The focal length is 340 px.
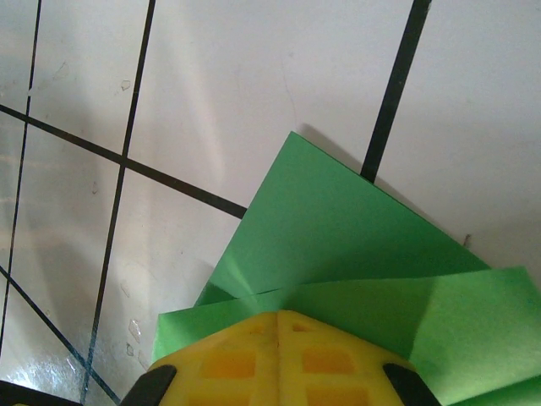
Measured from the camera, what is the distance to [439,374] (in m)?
0.070

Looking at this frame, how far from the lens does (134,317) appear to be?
0.135 meters

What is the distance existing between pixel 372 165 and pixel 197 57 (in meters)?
0.071

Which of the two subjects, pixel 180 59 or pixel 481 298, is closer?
pixel 481 298

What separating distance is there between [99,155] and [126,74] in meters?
0.038

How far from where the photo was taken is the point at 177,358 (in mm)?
67

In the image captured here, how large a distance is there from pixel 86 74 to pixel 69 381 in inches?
5.93

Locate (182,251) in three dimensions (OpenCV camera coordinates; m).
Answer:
(-0.031, 0.016, 0.119)

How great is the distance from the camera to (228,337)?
7.5 cm

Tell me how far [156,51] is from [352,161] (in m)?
0.089

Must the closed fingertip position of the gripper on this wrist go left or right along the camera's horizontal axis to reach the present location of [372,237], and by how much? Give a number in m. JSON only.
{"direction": "right", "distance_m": 0.022}

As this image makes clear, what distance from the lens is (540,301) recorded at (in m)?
0.062

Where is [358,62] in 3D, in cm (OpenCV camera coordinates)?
(2.2, -3.6, 8.2)

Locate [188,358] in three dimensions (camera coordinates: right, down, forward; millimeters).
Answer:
(-16, 30, 66)

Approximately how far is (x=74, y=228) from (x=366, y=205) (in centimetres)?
14.3

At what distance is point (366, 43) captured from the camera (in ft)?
0.266

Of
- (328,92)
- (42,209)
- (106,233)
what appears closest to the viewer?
(328,92)

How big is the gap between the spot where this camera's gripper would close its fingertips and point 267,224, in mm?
30

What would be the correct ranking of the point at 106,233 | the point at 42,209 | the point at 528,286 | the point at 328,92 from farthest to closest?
the point at 42,209
the point at 106,233
the point at 328,92
the point at 528,286

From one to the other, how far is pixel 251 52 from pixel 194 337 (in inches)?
3.60

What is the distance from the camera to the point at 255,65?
0.099 meters

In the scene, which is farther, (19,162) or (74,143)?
(19,162)

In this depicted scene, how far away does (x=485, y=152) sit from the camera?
6.8 centimetres

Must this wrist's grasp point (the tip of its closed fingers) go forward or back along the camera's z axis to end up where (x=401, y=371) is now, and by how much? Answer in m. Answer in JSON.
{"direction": "back", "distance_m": 0.033}

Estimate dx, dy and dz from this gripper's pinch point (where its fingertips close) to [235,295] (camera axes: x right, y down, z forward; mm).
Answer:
(-13, -7, 10)

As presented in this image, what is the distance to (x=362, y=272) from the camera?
0.081 meters

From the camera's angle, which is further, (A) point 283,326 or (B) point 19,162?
(B) point 19,162
